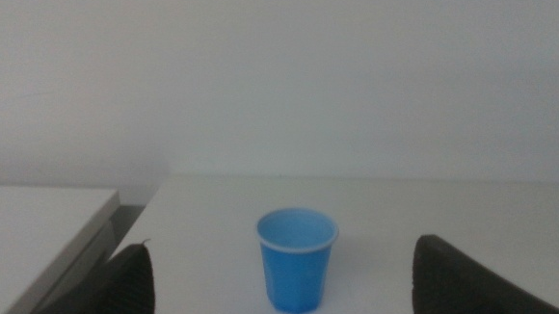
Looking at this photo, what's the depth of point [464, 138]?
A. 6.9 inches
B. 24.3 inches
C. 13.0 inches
B
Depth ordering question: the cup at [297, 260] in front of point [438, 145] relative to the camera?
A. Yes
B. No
A
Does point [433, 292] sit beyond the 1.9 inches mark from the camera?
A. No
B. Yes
B
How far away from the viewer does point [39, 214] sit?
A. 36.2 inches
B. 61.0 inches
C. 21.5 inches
C
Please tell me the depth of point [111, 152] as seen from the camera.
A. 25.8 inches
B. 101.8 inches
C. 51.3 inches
A
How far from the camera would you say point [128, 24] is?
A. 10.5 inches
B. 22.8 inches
B
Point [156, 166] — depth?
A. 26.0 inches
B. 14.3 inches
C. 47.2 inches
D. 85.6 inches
A
